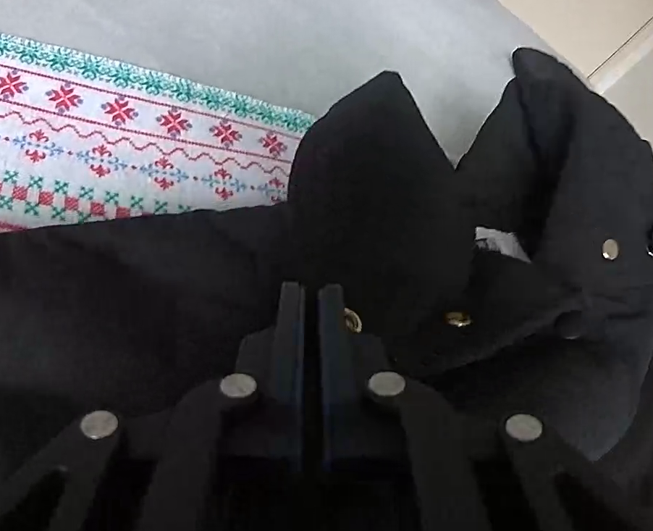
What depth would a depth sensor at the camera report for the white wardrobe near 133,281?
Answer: white wardrobe not found
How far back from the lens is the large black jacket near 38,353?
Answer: 12.0 cm
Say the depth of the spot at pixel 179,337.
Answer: 14.2 cm
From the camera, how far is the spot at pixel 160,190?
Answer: 18.1 cm
